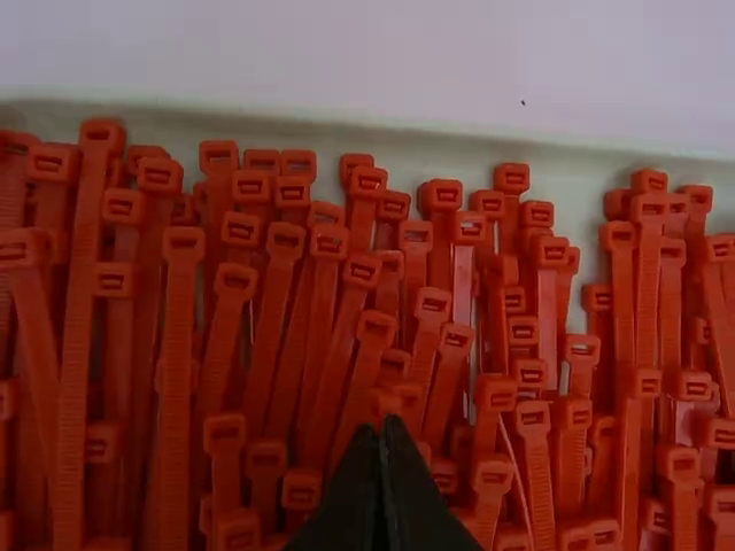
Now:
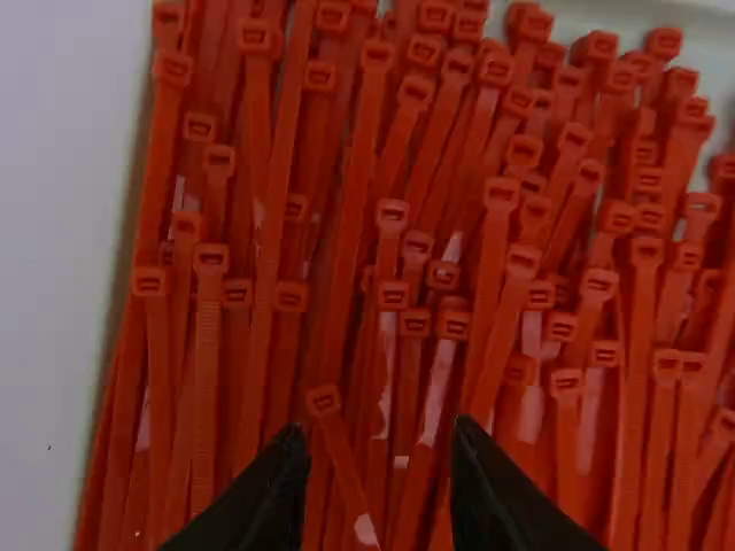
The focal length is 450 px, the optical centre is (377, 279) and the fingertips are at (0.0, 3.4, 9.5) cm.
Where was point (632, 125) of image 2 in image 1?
[495, 274]
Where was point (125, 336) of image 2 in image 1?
out of view
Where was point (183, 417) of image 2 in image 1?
out of view
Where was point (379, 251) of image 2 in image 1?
[215, 482]
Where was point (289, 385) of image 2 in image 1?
out of view
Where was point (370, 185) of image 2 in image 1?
[193, 400]
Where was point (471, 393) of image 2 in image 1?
out of view
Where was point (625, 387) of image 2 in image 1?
out of view
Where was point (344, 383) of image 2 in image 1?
out of view
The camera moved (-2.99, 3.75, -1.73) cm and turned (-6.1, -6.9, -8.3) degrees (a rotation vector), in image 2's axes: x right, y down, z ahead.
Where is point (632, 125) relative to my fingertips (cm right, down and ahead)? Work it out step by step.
In image 1: (495, 274)
Lens distortion: small
Without the rotation = (495, 274) rotated by (6.1, 6.9, 8.3) degrees = (559, 247)
Disparity in y = 247 - 125 = 122 px
Pixels from centre = 247 - 279 = -32 px
Depth = (focal length * move down - pixels from centre * move ahead) / disparity = (450 * 3.75 - (-32) * (-1.73)) / 122 = (1687.5 - 55.36) / 122 = 1632.14 / 122 = 13.4 cm
Right of the camera ≈ 7.7 cm
Down from the camera ≈ -4.7 cm
Offset = (right, down, depth) - fingertips = (7.7, -4.7, 13.4) - (0.0, 3.4, 9.5) = (7.7, -8.1, 3.9) cm
Between the fingers? no
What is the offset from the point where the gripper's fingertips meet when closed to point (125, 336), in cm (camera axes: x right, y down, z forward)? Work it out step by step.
In image 1: out of view, so can't triangulate
Depth ≈ 12.2 cm
Right of the camera = (x - centre x) * depth / focal length = (125 - 377) * 12.2 / 450 = -6.8 cm
Down from the camera = (y - centre y) * depth / focal length = (336 - 279) * 12.2 / 450 = 1.5 cm
Offset = (right, down, depth) - fingertips = (-6.8, 1.5, 12.2) - (0.0, 3.4, 9.5) = (-6.8, -1.9, 2.7) cm
Between the fingers? no
